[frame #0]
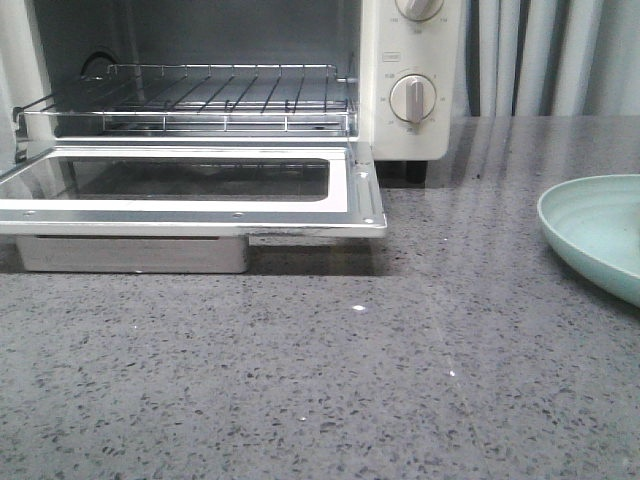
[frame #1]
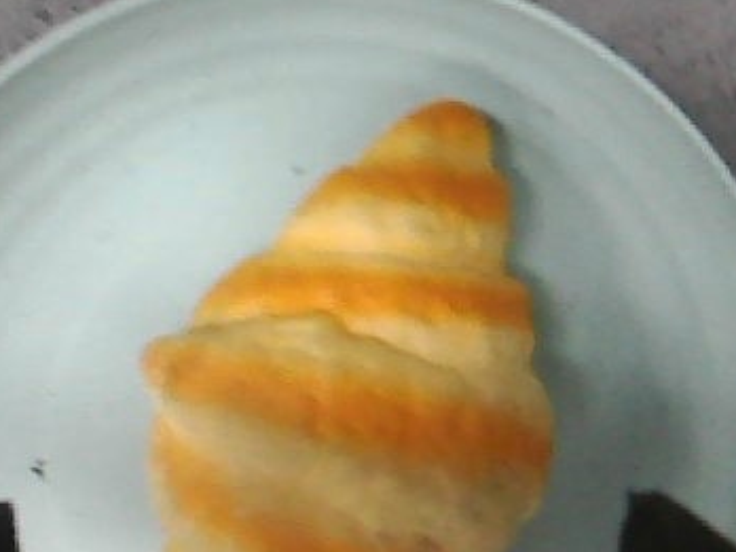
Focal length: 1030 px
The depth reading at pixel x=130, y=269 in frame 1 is 0.225 metres.
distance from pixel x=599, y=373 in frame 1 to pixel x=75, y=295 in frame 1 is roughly 0.117 metres
